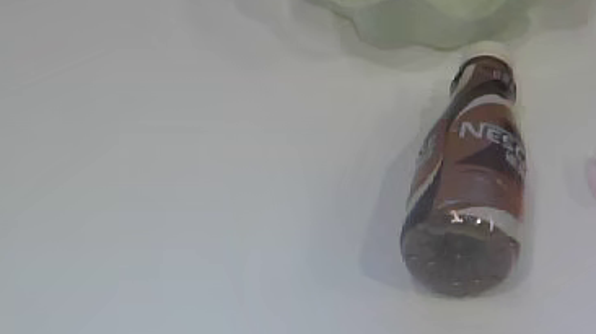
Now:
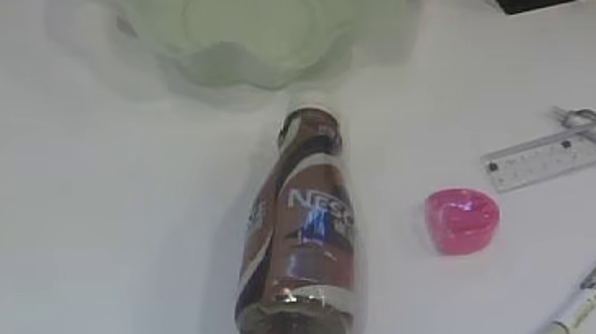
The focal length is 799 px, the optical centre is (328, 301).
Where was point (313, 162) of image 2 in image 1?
[486, 100]
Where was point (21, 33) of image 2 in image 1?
[215, 2]
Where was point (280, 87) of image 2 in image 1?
[455, 48]
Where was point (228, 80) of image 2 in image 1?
[404, 41]
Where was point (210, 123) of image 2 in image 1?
[384, 79]
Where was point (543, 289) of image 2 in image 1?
out of view
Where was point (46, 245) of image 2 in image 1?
[225, 180]
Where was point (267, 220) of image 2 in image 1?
[438, 150]
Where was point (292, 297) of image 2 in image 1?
[458, 218]
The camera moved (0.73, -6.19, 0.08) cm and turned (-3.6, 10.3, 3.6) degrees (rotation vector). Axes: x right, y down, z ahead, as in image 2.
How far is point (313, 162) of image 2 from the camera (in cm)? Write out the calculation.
Match in image 1: (486, 100)
Lens distortion: small
With the camera's turn undone = (486, 100) rotated by (3.6, -10.3, -3.6) degrees = (327, 45)
Disparity in y = 45 − 162 = -117 px
Pixels from centre = 45 − 301 = -256 px
Depth = (focal length × move down − pixels from centre × move ahead) ÷ disparity = (799 × (-6.19) − (-256) × 0.08) ÷ (-117) = (-4945.81 − (-20.48)) ÷ (-117) = -4925.33 ÷ (-117) = 42.1 cm
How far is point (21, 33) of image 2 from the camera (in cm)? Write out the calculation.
Match in image 1: (215, 2)
Lens distortion: small
With the camera's turn undone = (215, 2) rotated by (3.6, -10.3, -3.6) degrees = (36, -59)
Disparity in y = -59 − 33 = -92 px
Pixels from centre = -59 − 301 = -360 px
Depth = (focal length × move down − pixels from centre × move ahead) ÷ disparity = (799 × (-6.19) − (-360) × 0.08) ÷ (-92) = (-4945.81 − (-28.8)) ÷ (-92) = -4917.01 ÷ (-92) = 53.4 cm
